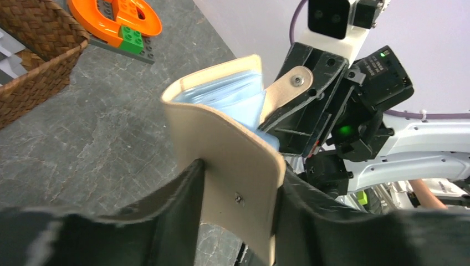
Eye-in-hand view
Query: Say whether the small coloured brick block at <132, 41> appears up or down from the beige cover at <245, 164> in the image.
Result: Up
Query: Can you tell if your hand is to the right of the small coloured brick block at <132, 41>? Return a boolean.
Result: True
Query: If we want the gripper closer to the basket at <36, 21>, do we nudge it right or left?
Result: Left
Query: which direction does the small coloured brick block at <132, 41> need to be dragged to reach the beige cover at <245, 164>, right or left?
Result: Right
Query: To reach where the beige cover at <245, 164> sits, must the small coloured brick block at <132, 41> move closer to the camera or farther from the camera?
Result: Closer
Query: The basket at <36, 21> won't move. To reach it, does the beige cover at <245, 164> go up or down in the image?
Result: Up
